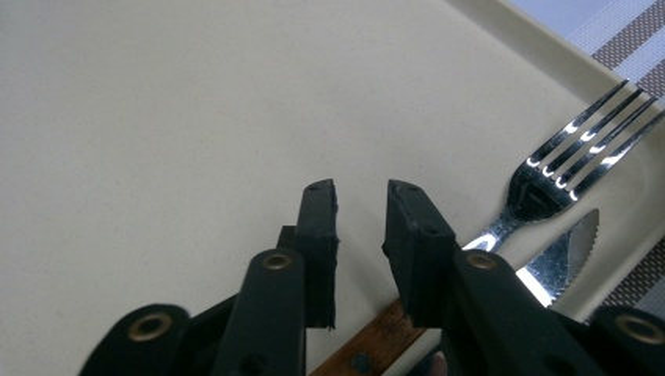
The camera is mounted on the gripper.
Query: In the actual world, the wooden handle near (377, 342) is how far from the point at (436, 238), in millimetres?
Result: ~59 mm
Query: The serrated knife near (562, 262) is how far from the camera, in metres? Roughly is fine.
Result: ~0.12 m
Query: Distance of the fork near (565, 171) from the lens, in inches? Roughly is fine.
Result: ~5 in
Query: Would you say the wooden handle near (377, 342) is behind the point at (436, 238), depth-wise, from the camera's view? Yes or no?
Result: yes
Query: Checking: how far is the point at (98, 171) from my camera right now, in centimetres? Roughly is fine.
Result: ~15 cm
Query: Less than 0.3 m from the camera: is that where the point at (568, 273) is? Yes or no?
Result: yes
